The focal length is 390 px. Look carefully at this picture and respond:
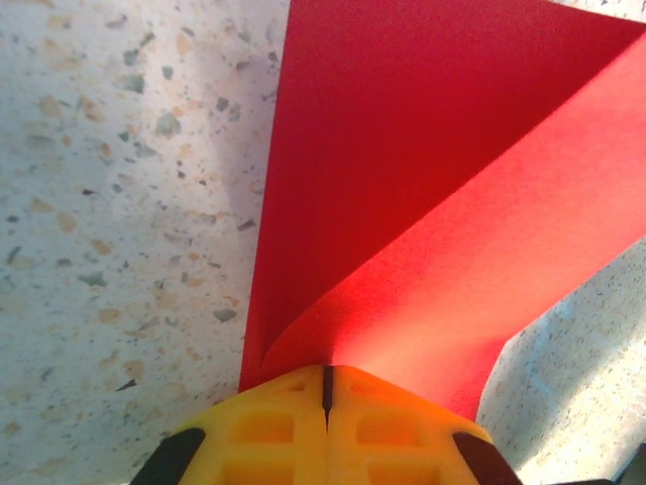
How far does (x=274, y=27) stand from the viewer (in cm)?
6.3

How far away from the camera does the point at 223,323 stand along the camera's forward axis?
0.245 ft

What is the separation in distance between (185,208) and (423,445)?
5.3cm

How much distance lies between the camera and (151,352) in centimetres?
6.8

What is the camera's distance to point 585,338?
192mm

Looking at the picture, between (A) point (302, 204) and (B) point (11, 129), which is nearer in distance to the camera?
(B) point (11, 129)

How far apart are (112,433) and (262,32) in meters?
0.073

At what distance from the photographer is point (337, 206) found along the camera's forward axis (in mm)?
72

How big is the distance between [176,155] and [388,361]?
7.5cm

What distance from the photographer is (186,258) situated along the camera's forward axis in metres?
0.067

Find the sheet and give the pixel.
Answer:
(404, 152)

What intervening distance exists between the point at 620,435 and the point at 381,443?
1.101ft

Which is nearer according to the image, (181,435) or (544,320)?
(181,435)

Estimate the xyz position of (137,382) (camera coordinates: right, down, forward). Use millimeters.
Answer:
(-32, 25, 68)

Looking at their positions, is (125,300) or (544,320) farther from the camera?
(544,320)

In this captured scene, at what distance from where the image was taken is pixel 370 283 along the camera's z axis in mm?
79

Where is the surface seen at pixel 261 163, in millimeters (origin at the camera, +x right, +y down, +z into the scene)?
(-11, -14, 69)

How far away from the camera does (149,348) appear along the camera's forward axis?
0.068 meters
